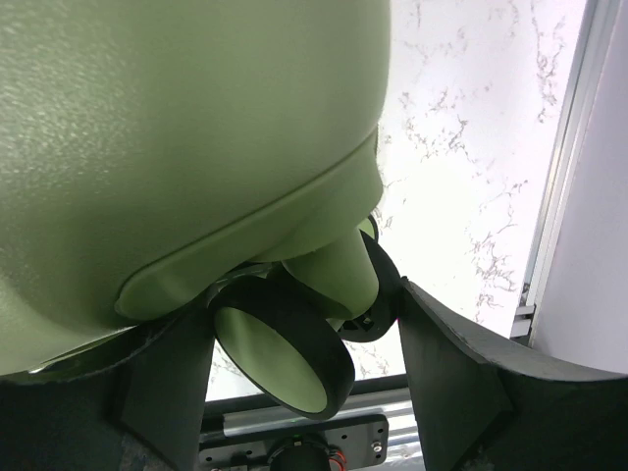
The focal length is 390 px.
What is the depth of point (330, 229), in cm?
8.9
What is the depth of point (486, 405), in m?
0.07
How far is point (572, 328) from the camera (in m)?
0.41
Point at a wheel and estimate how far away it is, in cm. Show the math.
Position in the image: (275, 353)
Endpoints: (223, 291), (345, 400)
Size in pixels = √((345 − 223)² + (400 − 291)²) = 164 px
Real size ≈ 5.0 cm
Depth = focal length × real size / size in pixels = 390 × 5.0 / 164 = 11.9 cm
